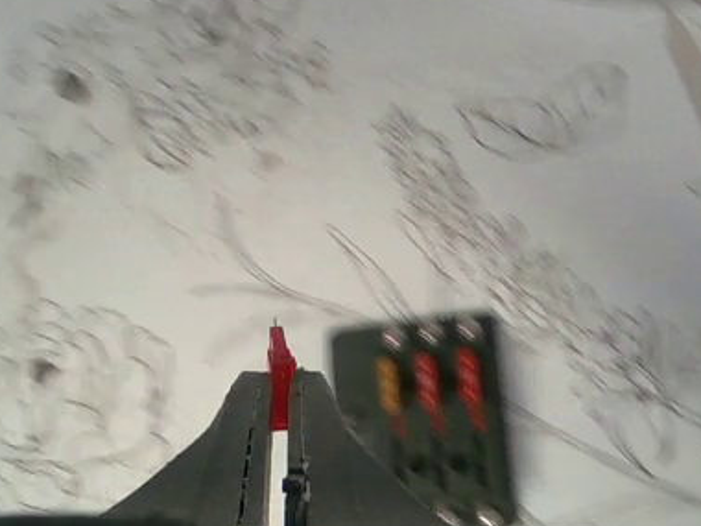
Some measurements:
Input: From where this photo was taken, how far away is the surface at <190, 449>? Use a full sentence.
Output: The camera's distance to the surface at <190, 449> comes out to 98 mm.
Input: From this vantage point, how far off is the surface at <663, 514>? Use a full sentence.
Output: The depth of the surface at <663, 514> is 269 mm.
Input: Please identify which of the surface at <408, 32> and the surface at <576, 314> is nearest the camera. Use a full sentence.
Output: Checking the surface at <408, 32> against the surface at <576, 314>, the one with less depth is the surface at <576, 314>.
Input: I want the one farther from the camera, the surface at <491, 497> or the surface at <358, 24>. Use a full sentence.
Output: When the surface at <491, 497> and the surface at <358, 24> are compared by camera distance, the farther is the surface at <358, 24>.
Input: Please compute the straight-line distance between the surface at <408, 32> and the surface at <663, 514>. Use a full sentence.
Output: The distance separating the surface at <408, 32> and the surface at <663, 514> is roughly 227 mm.
